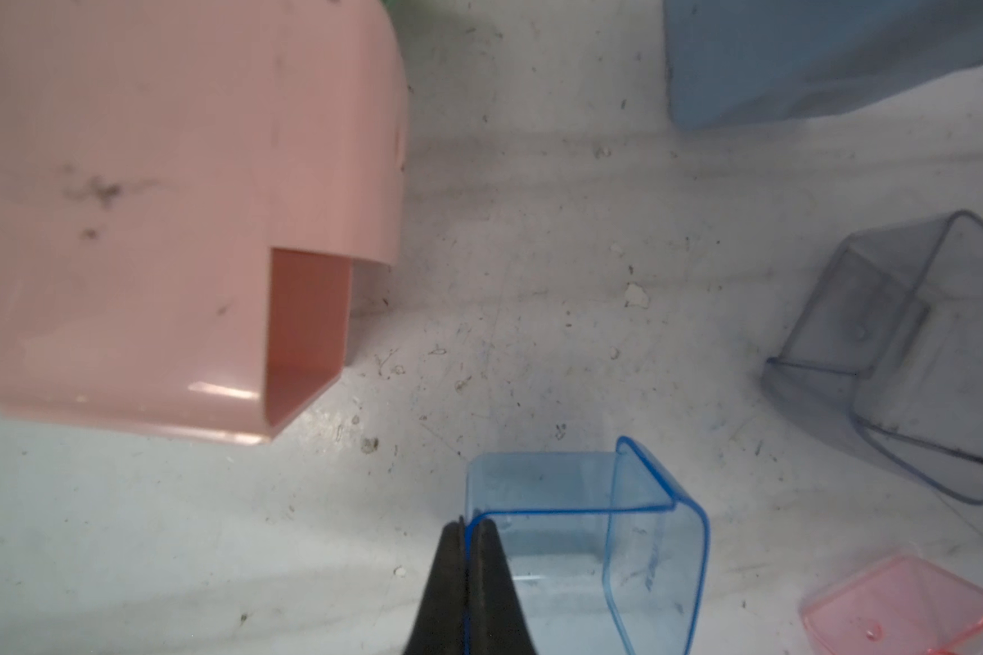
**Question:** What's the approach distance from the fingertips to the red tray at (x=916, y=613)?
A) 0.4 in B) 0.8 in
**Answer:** B

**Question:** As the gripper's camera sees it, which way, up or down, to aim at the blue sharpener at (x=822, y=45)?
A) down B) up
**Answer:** B

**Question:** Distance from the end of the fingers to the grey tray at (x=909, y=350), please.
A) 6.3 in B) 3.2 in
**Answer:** A

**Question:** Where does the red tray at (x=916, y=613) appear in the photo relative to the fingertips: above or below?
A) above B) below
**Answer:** B

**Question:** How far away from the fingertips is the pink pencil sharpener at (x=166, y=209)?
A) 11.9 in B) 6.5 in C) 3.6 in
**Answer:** C

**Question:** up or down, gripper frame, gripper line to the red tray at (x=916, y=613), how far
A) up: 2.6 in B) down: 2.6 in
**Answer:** B

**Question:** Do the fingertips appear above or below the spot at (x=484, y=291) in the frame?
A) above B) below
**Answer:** B

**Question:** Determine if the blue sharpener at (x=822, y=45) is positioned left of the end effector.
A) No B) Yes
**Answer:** A

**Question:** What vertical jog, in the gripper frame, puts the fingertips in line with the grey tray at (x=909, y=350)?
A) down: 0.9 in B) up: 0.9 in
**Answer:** B

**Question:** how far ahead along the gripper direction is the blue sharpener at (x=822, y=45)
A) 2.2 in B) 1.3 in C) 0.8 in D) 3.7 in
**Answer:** C

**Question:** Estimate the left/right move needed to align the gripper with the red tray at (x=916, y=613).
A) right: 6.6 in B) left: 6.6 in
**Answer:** A

